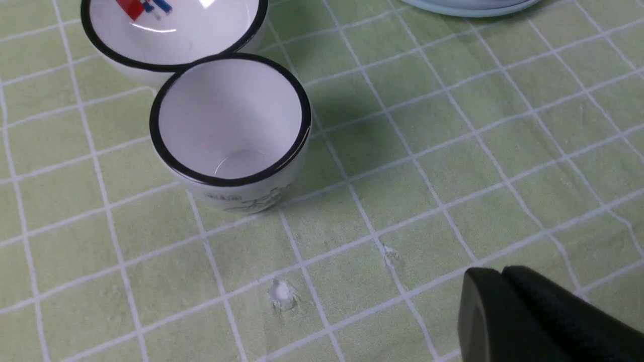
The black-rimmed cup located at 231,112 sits 25.7 cm from the camera.
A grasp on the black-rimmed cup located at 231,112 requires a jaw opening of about 7.9 cm.
